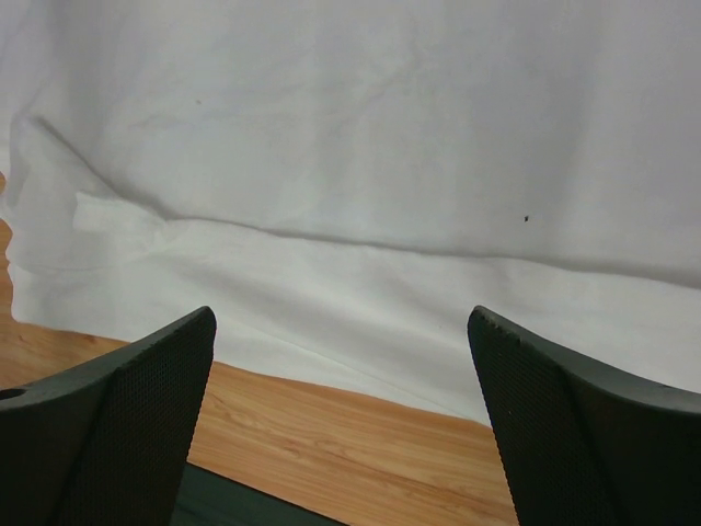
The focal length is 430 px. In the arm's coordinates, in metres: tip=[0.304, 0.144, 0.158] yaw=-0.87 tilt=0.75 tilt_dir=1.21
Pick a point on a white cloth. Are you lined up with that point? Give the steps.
White cloth: at (342, 174)
Spot straight below the gripper: (434, 247)
Error right in the picture ≈ -0.064 m
Error up in the picture ≈ 0.046 m
Picture right, in the arm's axes = (cos(yaw), sin(yaw)) = (cos(-0.87), sin(-0.87)) = (0.645, -0.764)
Picture up, in the arm's axes = (-sin(yaw), cos(yaw)) = (0.764, 0.645)
Move = error right × picture right + error up × picture up = -0.064 × (0.645, -0.764) + 0.046 × (0.764, 0.645) = (-0.006, 0.079) m
Target = tip + move = (0.304, 0.144) + (-0.006, 0.079) = (0.298, 0.223) m
Distance to move = √((-0.006)² + 0.079²) = 0.079 m
Lined up (within 0.02 m)? 0.079 ≥ 0.02, so no
